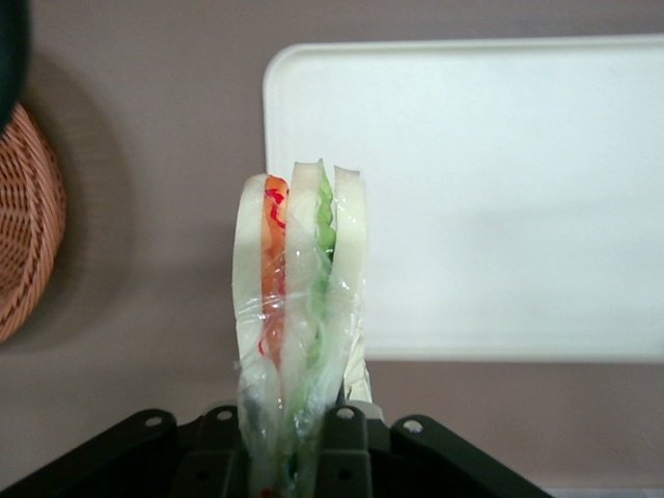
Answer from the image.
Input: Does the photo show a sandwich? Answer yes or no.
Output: Yes.
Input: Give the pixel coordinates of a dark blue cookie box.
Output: No dark blue cookie box in this image.
